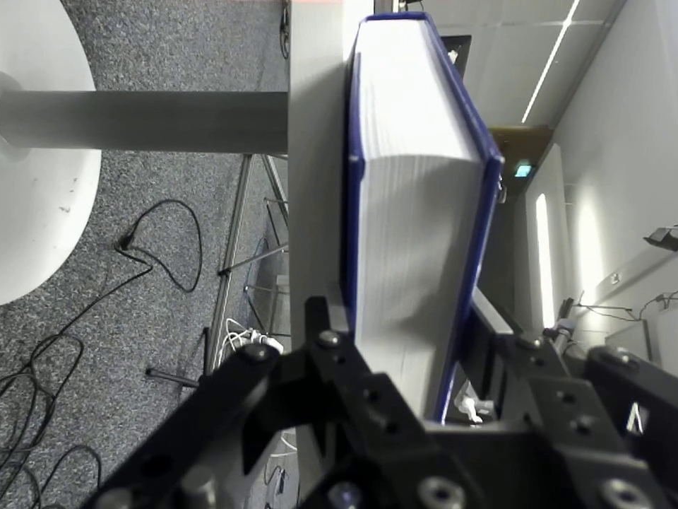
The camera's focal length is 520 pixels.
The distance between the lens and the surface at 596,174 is 4.35 meters.
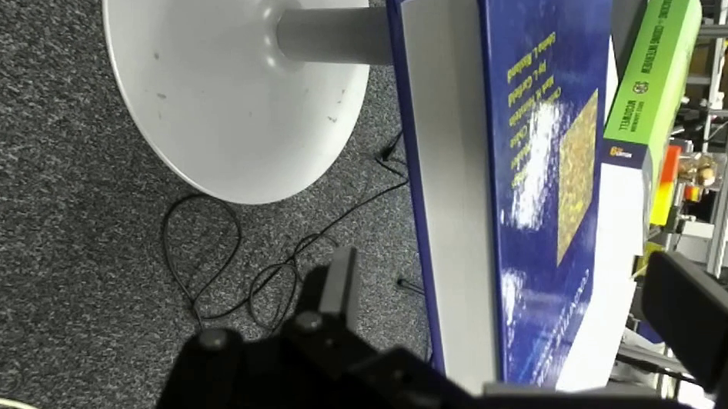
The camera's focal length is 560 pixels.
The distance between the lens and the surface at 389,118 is 1.36 meters.
